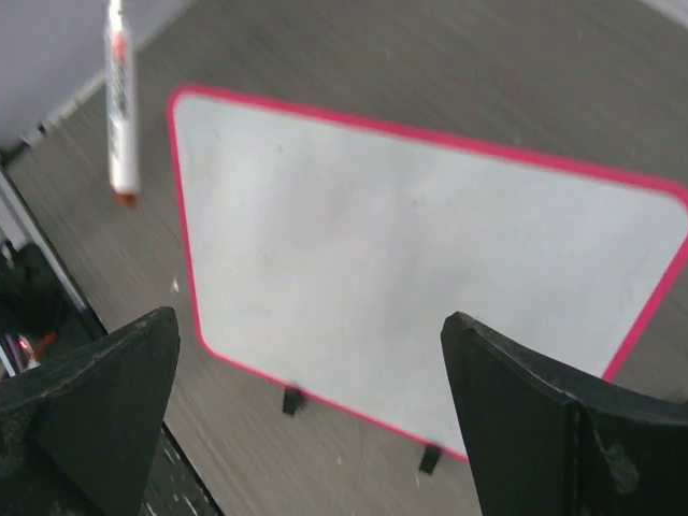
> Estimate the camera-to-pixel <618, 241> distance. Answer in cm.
27.0 centimetres
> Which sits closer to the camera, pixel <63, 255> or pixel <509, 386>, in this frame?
pixel <509, 386>
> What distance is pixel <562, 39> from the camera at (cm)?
52.9 centimetres
